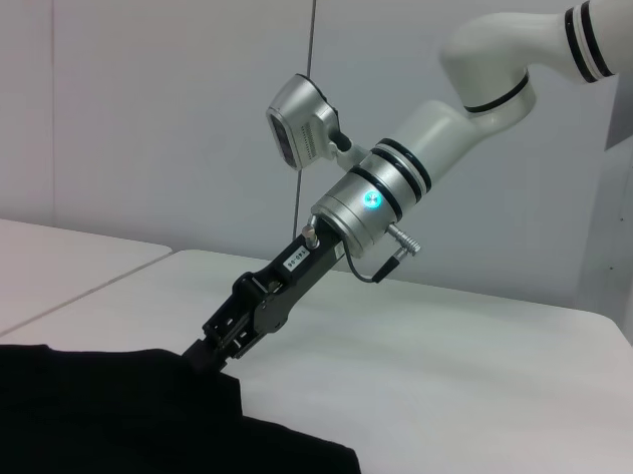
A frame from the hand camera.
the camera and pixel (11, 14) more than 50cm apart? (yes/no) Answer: yes
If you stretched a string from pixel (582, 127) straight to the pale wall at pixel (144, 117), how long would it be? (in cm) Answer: I get 59.8cm.
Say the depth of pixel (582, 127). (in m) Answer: About 0.789m.
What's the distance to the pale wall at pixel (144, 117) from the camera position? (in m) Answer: Estimated at 0.894m.
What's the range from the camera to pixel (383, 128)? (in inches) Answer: About 32.9in from the camera.
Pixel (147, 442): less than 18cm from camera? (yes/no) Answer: no
